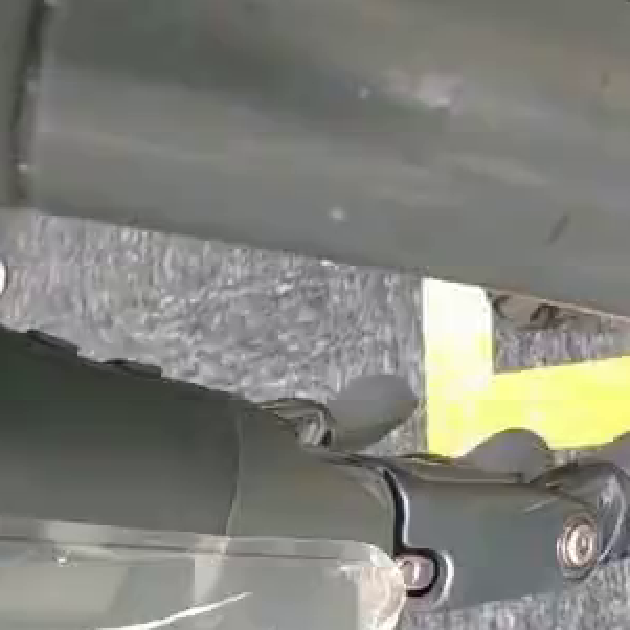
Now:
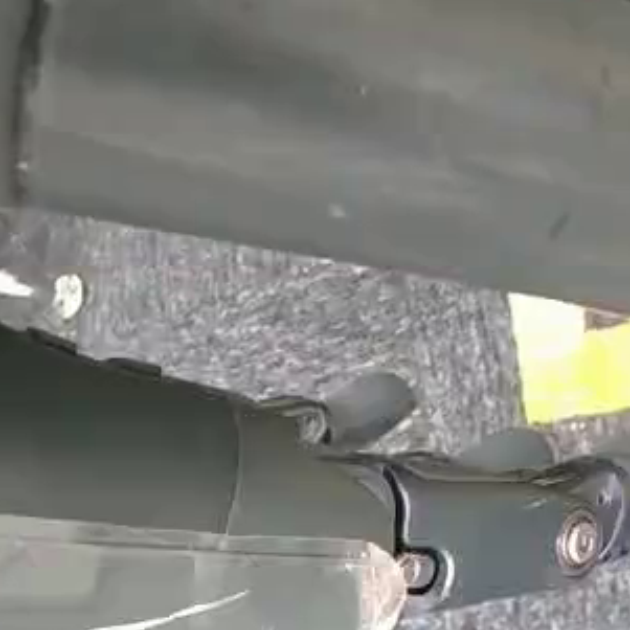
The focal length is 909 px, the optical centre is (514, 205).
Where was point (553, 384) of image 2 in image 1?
[455, 421]
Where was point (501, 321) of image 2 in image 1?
[413, 355]
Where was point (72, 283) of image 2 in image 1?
out of view
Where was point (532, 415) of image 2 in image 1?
[433, 449]
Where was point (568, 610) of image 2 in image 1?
out of view
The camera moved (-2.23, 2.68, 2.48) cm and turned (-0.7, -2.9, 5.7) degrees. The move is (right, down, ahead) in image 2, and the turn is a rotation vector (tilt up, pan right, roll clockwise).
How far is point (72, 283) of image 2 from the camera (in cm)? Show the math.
Same point in image 1: out of view, so can't triangulate
Estimated depth ~ 100.1 cm
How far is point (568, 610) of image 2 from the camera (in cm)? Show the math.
Same point in image 1: out of view, so can't triangulate
Estimated depth ~ 67.0 cm
